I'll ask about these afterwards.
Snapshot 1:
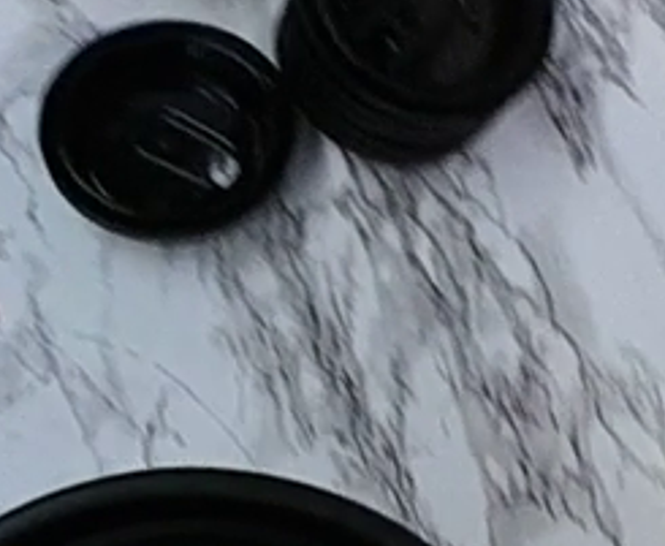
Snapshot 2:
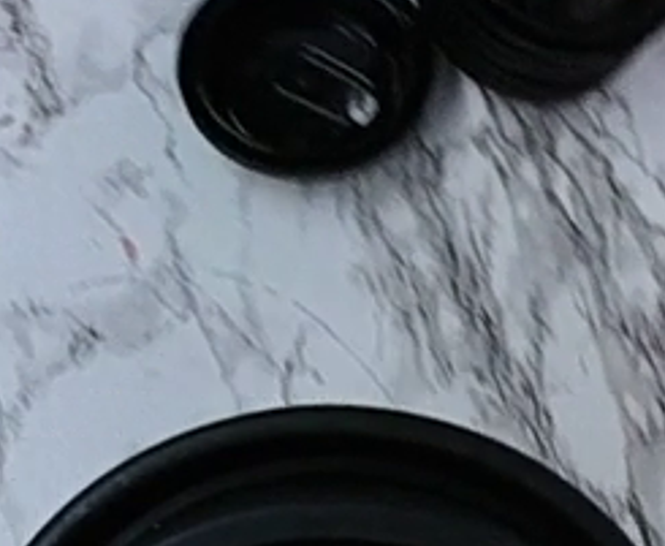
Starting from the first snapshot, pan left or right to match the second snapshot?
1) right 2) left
2

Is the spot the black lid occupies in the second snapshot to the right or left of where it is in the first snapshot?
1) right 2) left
1

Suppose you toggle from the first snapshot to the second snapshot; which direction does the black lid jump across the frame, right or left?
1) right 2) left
1

